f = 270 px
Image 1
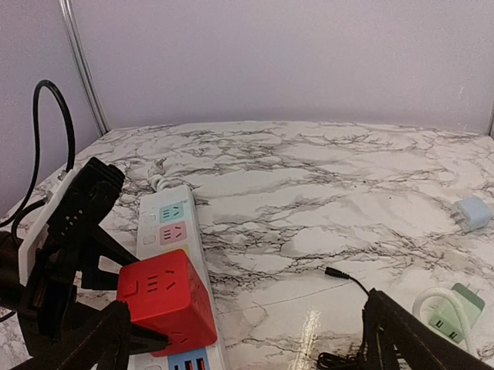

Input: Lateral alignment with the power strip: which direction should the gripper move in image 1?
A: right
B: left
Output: B
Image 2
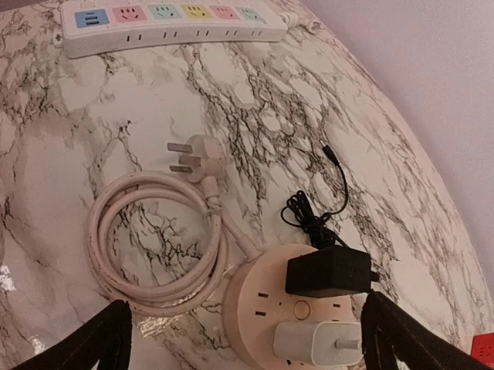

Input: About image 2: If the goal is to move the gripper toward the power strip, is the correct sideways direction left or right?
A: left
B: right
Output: A
